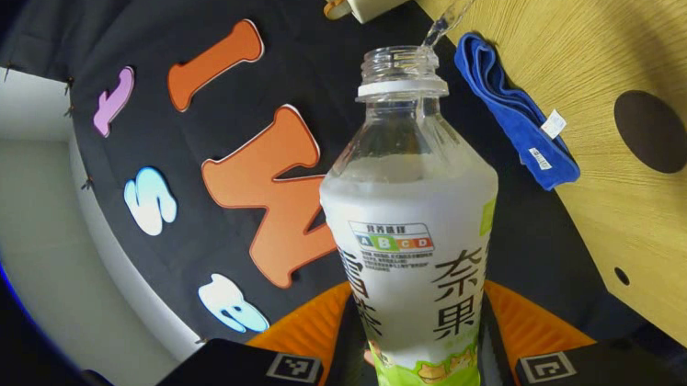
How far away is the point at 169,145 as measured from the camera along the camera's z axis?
26.77 inches

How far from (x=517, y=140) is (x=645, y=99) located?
32.2 cm

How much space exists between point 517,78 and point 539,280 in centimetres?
47.4

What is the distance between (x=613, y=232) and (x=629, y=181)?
172 millimetres

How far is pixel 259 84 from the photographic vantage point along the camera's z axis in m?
0.605

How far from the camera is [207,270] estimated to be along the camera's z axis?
0.717 metres

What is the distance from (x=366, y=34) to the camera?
54.7 centimetres

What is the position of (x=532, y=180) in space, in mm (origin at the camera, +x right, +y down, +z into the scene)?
(370, -20, 492)

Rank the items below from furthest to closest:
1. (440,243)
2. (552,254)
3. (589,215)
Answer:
(552,254), (589,215), (440,243)

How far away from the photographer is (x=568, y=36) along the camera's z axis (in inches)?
7.28

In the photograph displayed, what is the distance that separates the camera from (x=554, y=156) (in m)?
0.375

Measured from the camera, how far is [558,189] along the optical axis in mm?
467

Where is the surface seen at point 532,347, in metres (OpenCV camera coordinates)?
(0.055, 0.060, 0.068)

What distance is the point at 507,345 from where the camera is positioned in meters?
0.074

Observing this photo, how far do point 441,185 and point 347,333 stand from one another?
70 millimetres

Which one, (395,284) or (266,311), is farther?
(266,311)

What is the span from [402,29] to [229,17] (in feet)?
1.361

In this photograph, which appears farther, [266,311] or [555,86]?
[266,311]

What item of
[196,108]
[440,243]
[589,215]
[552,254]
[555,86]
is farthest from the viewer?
[196,108]

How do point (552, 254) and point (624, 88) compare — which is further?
point (552, 254)

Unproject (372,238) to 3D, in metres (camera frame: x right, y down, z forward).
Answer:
(0.008, 0.015, 0.083)

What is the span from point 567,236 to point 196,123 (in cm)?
89.7

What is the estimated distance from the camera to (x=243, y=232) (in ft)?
2.113
